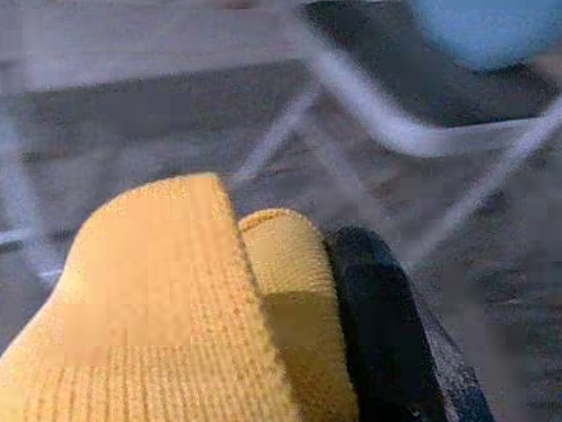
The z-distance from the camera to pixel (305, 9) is 85.4 centimeters.
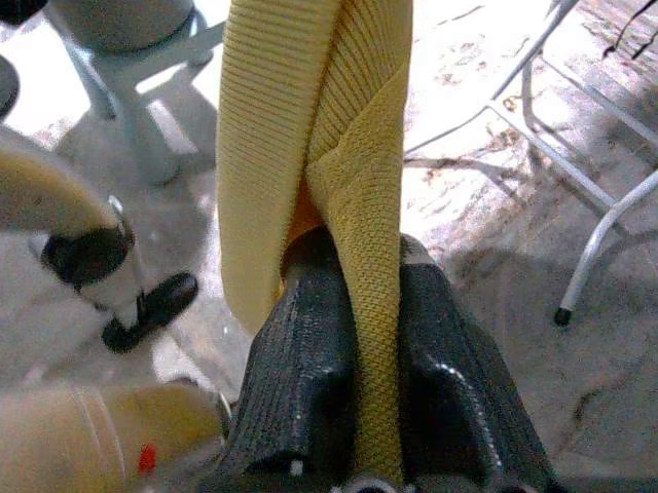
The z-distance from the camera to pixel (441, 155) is 91.8 centimeters.
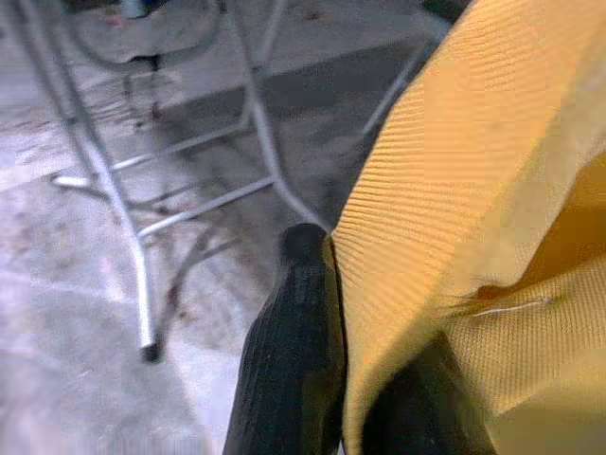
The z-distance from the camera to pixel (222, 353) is 72.5 centimeters.
